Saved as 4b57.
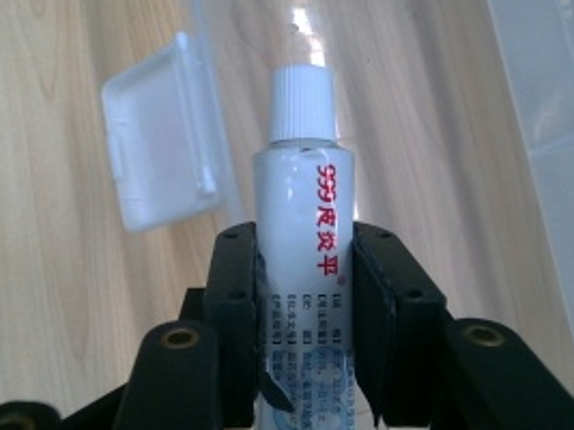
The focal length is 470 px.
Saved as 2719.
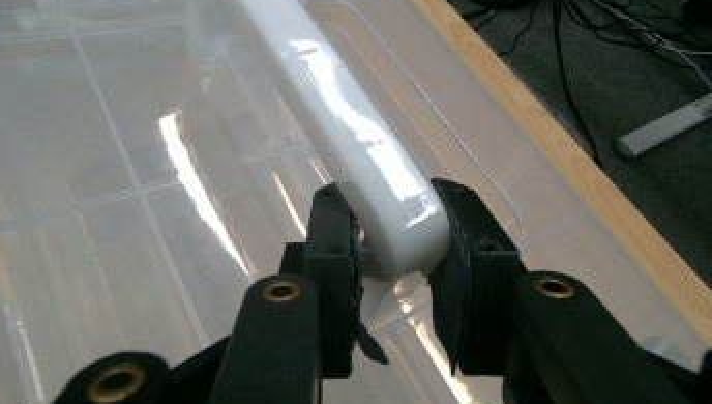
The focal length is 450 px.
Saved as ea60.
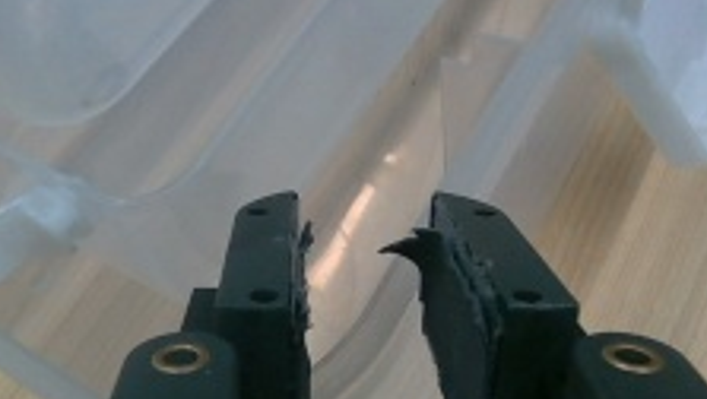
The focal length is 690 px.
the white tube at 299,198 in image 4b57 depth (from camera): 0.094 m.
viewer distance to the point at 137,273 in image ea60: 0.227 m.
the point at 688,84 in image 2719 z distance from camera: 1.483 m.
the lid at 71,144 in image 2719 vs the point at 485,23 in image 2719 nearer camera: The lid at 71,144 in image 2719.
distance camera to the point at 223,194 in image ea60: 0.243 m.
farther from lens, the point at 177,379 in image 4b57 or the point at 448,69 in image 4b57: The point at 448,69 in image 4b57.
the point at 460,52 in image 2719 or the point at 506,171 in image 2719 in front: The point at 506,171 in image 2719.
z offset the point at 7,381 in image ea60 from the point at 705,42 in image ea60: 0.036 m.
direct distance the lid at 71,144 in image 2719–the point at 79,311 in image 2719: 0.128 m.
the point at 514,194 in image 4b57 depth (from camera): 0.311 m.
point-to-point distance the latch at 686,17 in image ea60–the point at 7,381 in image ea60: 0.227 m.
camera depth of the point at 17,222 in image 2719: 0.299 m.
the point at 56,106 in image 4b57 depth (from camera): 0.252 m.
